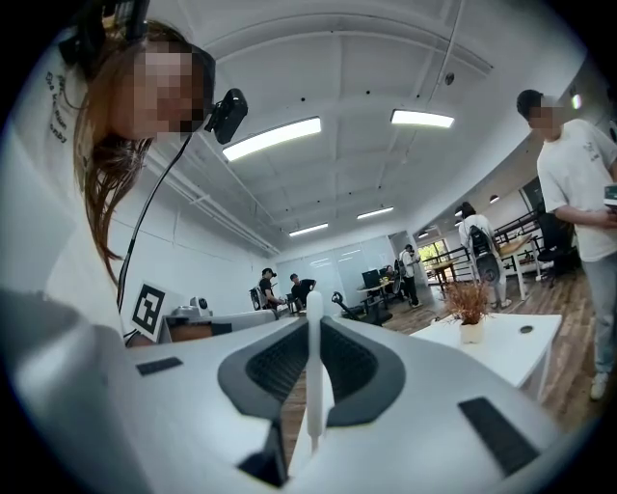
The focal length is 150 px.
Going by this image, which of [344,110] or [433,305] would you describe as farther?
[433,305]

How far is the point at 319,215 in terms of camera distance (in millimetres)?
5170

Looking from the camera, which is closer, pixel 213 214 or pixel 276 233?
pixel 213 214

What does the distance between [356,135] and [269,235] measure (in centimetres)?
423.8

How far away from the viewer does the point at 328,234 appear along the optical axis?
5.326 meters

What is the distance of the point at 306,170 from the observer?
324.8 cm

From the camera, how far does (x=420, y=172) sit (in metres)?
3.540

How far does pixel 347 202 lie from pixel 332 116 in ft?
9.318

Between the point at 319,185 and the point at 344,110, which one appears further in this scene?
the point at 319,185

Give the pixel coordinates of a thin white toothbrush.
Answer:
[313, 386]

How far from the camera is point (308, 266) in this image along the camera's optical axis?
512.8 cm

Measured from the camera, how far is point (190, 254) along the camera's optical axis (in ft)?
6.931

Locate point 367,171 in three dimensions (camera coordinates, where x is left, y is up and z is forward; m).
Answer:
(-1.586, 2.027, 3.622)

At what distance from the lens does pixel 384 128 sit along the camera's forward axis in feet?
7.825

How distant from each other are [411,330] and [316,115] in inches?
155.40

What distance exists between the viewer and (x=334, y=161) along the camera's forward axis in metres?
3.141

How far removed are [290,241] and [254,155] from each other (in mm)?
3364

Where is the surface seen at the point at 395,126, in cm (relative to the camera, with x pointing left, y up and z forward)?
(-181.5, 250.4, 232.5)
